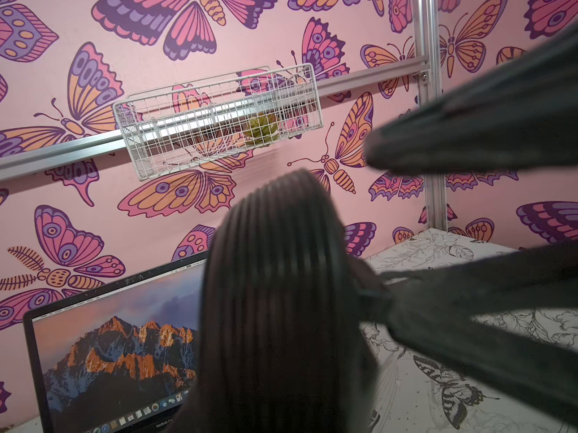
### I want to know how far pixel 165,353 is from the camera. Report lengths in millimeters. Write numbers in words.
Three hundred forty-one millimetres

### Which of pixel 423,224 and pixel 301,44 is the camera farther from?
Pixel 423,224

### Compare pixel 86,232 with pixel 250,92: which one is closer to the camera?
Pixel 86,232

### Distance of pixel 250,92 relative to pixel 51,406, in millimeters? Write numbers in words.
Five hundred seventy-two millimetres

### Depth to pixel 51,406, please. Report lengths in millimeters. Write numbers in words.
Three hundred two millimetres

